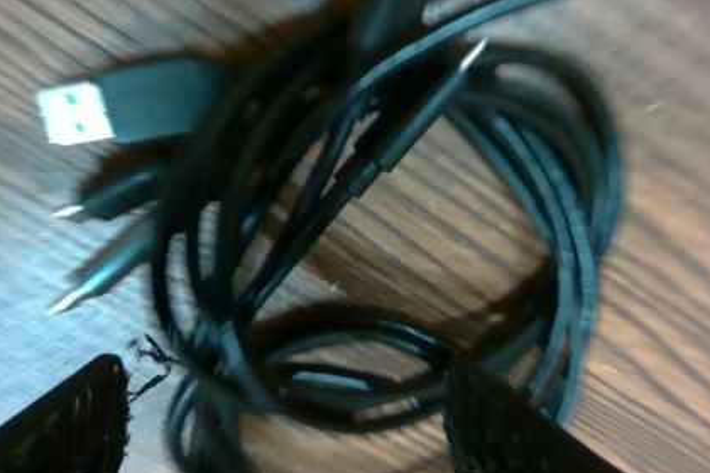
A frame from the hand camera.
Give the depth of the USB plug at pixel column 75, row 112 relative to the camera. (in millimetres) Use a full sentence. In camera coordinates, the USB plug at pixel column 75, row 112 has a depth of 119mm.
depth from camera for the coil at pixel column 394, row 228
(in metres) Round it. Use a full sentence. The coil at pixel column 394, row 228 has a depth from the camera of 0.14m.
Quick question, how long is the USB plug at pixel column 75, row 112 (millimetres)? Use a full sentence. From one end to the other, the USB plug at pixel column 75, row 112 is roughly 43mm.
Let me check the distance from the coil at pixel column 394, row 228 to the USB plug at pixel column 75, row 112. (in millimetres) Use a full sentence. The distance of the coil at pixel column 394, row 228 from the USB plug at pixel column 75, row 112 is about 79mm.
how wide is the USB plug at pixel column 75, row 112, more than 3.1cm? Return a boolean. false
